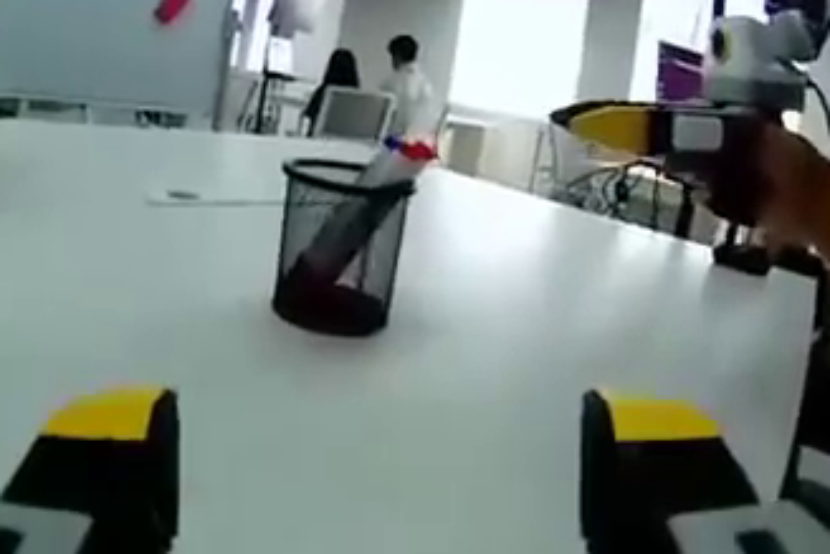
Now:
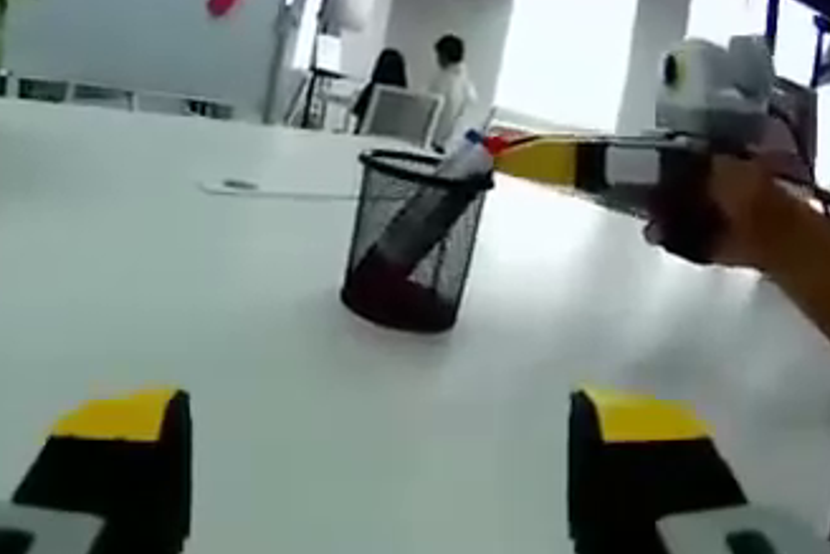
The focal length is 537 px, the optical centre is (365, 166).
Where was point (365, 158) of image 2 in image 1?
[288, 168]
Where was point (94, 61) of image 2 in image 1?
[46, 75]
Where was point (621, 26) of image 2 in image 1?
[573, 18]
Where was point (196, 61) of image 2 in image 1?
[145, 71]
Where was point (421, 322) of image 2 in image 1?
[350, 326]
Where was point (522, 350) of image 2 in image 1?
[461, 348]
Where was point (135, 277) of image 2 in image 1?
[81, 291]
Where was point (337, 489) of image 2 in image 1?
[270, 491]
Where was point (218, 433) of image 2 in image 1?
hidden
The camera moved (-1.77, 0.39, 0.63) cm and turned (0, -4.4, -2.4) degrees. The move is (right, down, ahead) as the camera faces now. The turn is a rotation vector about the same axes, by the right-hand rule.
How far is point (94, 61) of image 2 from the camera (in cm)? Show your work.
In image 1: (46, 75)
Lens distortion: too large to triangulate
Estimated depth: about 121.2 cm
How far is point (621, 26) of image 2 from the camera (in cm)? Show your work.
In image 1: (573, 18)
Lens distortion: too large to triangulate
Estimated depth: about 456.0 cm
